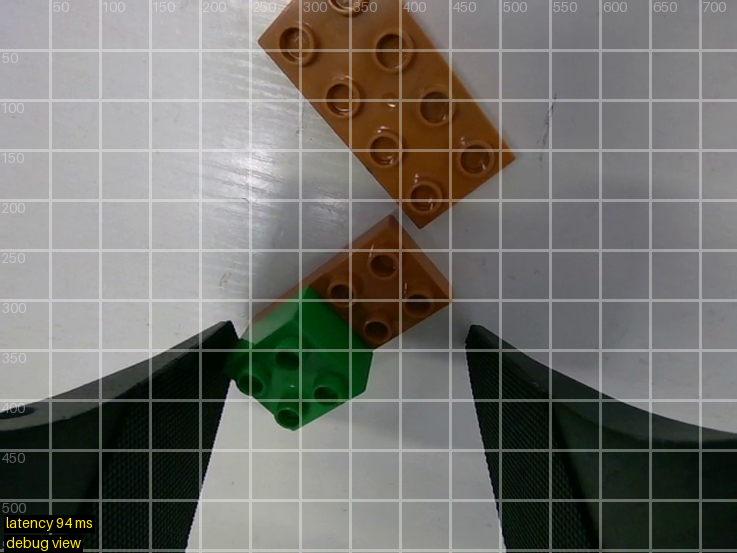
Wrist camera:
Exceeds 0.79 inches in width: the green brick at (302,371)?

yes

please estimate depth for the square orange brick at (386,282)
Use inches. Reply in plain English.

Estimated at 5.2 inches.

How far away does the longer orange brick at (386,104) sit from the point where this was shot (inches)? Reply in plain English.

Maybe 4.4 inches.

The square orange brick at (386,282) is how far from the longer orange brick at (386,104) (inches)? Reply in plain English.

1.9 inches

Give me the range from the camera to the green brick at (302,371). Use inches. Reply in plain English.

About 5.1 inches from the camera.

